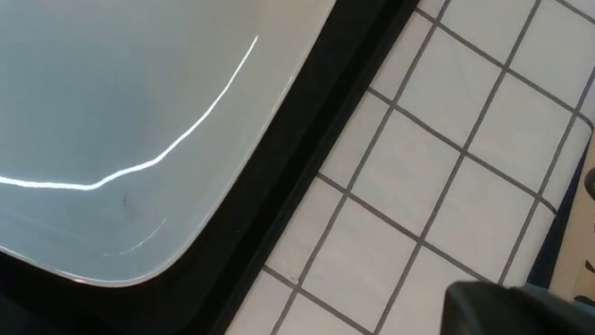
I'm trying to tell which is farther from the camera, the surface at <2, 134> or the surface at <434, 63>. Answer in a sentence.
The surface at <434, 63> is further.

How far away does the surface at <59, 117> sit from the point where this was shot? Answer in a sentence.
I'd say 30.8 cm.

distance from camera to the surface at <155, 212>? Tell me briefly.
Close to 30.7 cm.

Is the surface at <62, 47> more remote from the camera than the surface at <570, 16>? Write 1 for yes and 0 for no.
0

Range to the surface at <110, 308>? Tell me briefly.
Close to 30.7 cm.

